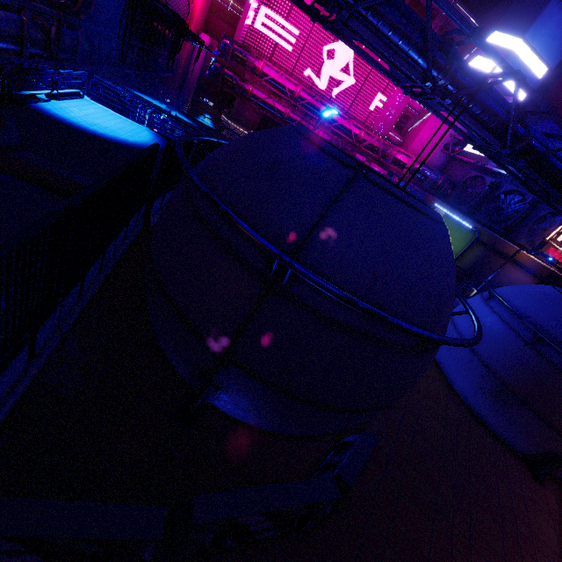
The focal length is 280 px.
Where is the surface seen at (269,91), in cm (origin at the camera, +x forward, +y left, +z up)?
(3612, 152, 2433)

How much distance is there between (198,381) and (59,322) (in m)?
2.67

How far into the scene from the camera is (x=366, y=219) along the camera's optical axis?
438 centimetres

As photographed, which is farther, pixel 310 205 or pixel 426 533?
pixel 426 533

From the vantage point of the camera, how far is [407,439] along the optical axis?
25.6 feet

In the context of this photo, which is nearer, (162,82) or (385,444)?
(385,444)

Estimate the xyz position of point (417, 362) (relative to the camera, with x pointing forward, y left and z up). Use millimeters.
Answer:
(5141, -2498, -1486)

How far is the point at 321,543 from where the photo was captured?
4.80 m

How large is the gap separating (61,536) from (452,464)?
29.8 ft

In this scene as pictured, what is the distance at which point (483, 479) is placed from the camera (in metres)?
8.09

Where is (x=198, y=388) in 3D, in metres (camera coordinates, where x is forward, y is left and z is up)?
(5.33, 1.57, -2.04)

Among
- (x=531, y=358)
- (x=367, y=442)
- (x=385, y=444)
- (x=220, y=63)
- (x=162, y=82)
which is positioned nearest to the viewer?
(x=367, y=442)

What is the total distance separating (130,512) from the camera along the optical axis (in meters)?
3.27

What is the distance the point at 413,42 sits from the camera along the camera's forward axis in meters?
9.90

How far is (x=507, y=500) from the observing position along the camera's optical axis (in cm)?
788

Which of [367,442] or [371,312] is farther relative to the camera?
[367,442]

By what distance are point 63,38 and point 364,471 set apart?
24.2 m

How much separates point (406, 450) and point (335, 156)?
24.7 ft

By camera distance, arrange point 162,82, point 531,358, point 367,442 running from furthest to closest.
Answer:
1. point 162,82
2. point 531,358
3. point 367,442

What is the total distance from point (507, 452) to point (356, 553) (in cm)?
819

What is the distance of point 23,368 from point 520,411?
44.0 feet

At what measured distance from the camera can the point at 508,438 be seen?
9938mm

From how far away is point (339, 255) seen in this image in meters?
4.19
